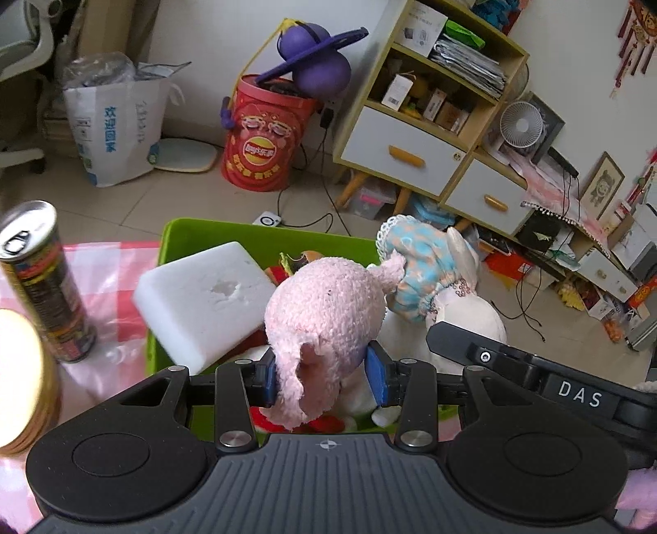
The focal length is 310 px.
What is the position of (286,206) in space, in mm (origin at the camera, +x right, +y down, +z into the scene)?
(-133, -229, 969)

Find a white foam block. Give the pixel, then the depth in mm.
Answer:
[201, 300], 183 mm

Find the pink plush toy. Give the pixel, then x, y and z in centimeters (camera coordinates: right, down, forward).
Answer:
(325,312), at (-0.1, 1.5, 12.8)

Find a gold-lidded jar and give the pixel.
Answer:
(21, 378)

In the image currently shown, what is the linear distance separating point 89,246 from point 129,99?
0.662 meters

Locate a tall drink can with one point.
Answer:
(45, 283)

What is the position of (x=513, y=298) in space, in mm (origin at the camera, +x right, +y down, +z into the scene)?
(800, 92, 1147)

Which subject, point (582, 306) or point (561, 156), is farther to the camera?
point (582, 306)

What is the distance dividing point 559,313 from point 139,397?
1738mm

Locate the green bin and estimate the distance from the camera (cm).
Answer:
(197, 232), 26.7 cm

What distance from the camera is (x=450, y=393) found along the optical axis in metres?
0.091

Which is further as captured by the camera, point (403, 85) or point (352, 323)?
point (403, 85)

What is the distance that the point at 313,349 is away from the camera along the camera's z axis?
0.123 m

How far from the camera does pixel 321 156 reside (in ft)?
3.539

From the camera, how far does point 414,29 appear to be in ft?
1.957

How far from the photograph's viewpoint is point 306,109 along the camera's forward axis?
83.5cm

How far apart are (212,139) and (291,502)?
1.253 meters

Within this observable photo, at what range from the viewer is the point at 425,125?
0.796m

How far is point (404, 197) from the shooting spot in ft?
3.315

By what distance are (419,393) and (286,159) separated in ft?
3.188

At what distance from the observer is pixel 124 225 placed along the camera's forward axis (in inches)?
27.40

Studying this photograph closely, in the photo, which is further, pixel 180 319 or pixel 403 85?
pixel 403 85
